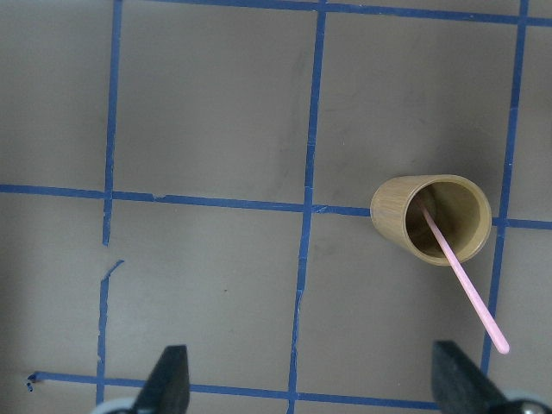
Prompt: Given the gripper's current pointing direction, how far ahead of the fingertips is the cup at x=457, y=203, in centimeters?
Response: 25.6 centimeters along the approach axis.

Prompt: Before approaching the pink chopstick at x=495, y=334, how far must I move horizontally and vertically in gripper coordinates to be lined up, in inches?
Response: It's 5.8 inches right and 2.0 inches down.

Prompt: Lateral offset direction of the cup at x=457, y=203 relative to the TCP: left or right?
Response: Should be right.

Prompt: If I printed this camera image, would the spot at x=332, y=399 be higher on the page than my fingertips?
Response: No.

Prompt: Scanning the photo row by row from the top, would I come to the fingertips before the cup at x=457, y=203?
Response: No.

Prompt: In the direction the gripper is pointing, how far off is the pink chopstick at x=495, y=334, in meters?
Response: 0.128 meters more.

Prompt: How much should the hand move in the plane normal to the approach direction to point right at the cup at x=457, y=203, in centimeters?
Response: Shift 17.1 centimeters right and 3.4 centimeters up.

